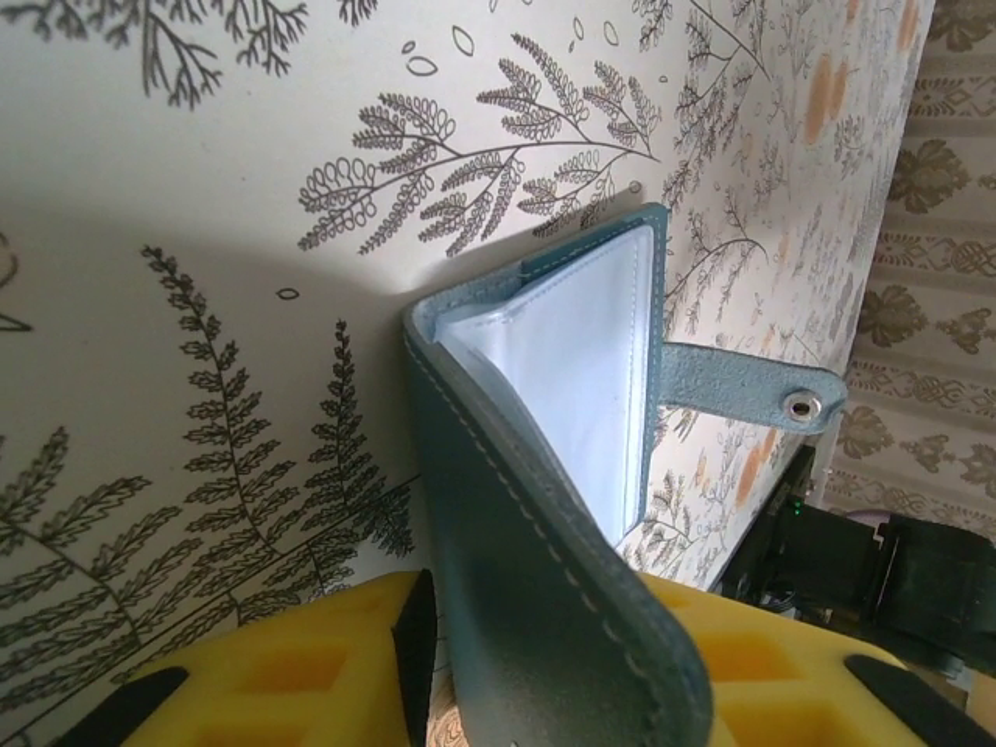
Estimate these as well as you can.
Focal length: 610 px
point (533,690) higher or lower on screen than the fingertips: lower
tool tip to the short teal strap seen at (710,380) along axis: 8.5 centimetres
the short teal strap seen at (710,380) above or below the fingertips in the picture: above
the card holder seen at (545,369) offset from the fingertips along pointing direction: 4.4 centimetres
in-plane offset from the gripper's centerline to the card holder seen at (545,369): right: 0.7 centimetres, then up: 1.8 centimetres
